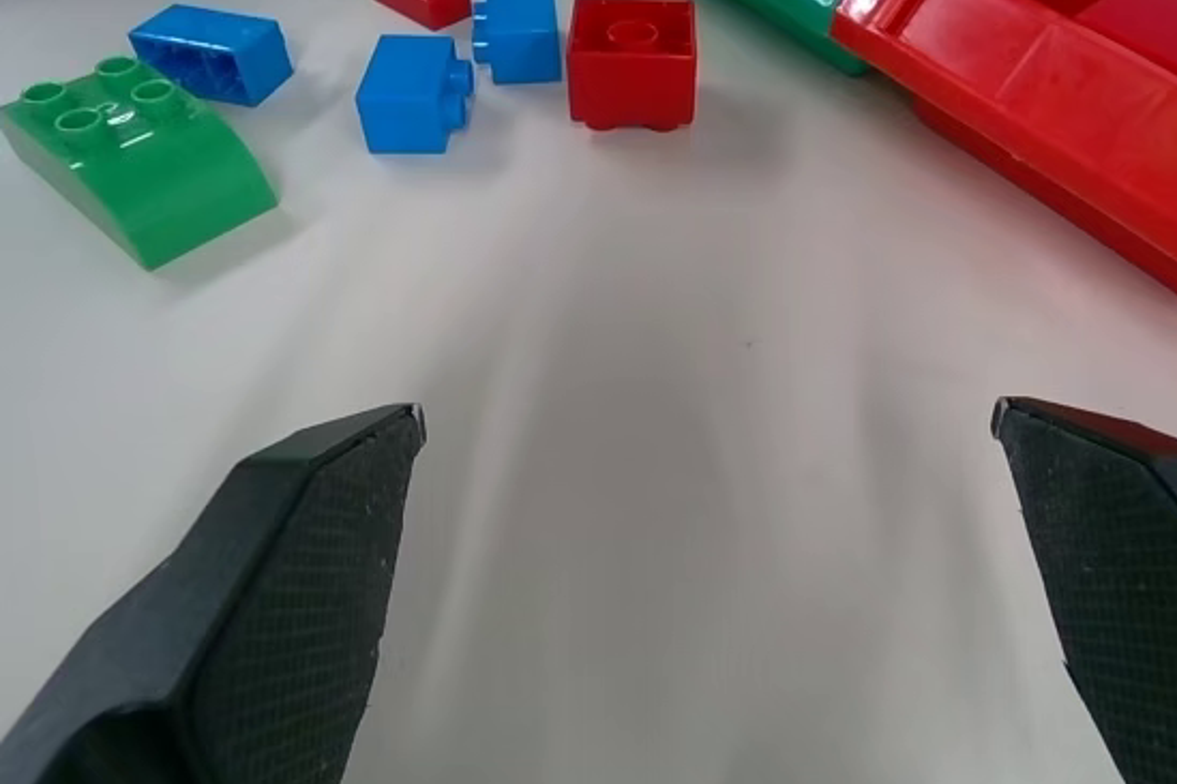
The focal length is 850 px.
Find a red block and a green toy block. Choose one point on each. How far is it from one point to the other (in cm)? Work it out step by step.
Red block: pixel (631, 48), depth ≈ 22.0 cm
Green toy block: pixel (121, 142), depth ≈ 18.1 cm
Offset in the image plane ≈ 11.3 cm
Depth offset = 22.0 - 18.1 = 3.9 cm
Distance = sqrt(offset in the image plane^2 + depth offset^2) = sqrt(11.3^2 + 3.9^2) = 12.0 cm
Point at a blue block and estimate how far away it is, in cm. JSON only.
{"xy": [226, 56], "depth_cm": 21.8}
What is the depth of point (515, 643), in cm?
13.7
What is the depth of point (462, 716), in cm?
12.9
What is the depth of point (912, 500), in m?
0.15
